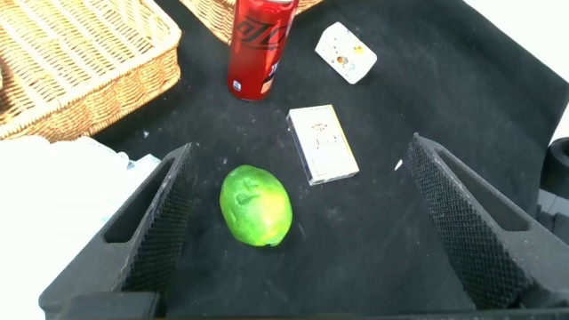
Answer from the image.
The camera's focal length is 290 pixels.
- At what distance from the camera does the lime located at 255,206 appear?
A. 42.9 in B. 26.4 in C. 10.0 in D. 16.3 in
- C
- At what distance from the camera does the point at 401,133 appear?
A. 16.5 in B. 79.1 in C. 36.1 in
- A
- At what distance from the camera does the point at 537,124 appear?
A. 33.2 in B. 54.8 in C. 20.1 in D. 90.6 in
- C
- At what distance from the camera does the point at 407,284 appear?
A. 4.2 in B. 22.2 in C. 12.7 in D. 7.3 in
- C
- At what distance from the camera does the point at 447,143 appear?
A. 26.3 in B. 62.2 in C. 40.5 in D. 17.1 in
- D
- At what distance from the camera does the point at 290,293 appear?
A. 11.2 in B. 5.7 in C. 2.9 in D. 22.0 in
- A
